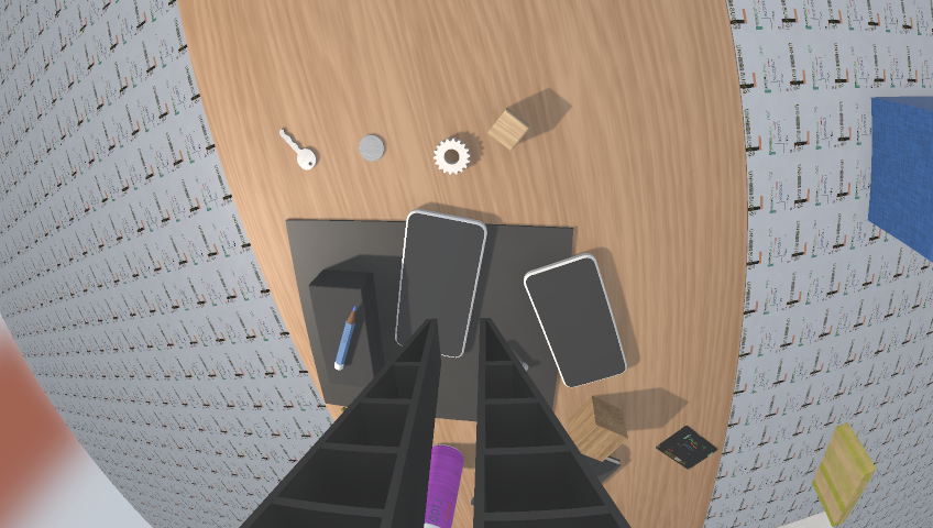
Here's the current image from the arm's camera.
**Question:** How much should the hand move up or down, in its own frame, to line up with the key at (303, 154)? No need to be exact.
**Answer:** 11 millimetres up in the wrist view.

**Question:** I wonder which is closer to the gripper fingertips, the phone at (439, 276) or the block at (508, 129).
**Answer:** That would be the block.

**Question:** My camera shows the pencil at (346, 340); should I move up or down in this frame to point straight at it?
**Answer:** Direction: down.

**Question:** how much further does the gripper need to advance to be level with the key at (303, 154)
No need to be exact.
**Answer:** The key at (303, 154): 286 millimetres.

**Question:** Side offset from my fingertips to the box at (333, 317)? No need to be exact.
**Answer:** It's 143 millimetres left.

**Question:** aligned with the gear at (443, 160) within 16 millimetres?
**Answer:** no

